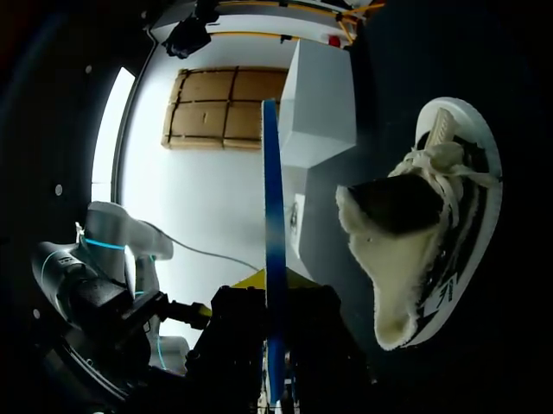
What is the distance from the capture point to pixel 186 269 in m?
1.507

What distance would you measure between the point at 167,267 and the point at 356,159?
1.822 meters

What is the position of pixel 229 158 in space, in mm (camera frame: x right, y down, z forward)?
(-403, -389, 1462)

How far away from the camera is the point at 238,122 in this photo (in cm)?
134.0

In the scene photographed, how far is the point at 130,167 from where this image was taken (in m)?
1.360

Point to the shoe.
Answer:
(432,250)

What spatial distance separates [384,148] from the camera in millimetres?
252

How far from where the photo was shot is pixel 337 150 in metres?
0.413

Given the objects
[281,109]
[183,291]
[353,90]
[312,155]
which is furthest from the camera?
[183,291]

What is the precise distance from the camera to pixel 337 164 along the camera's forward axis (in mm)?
444

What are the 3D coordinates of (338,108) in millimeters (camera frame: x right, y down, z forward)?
(129, -206, 337)

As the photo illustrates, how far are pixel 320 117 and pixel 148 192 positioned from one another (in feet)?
5.536

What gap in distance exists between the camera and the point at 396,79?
195 millimetres

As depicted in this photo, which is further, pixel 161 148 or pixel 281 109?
pixel 161 148

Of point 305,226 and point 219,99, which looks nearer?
point 305,226

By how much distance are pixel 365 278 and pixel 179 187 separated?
1.572 metres

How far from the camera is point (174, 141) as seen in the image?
130.3cm

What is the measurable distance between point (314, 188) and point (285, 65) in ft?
4.814
